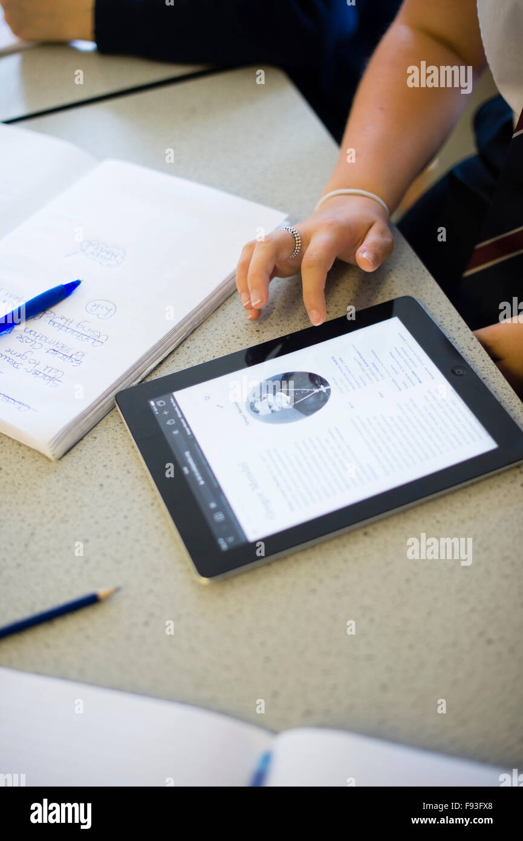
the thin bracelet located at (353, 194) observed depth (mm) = 666
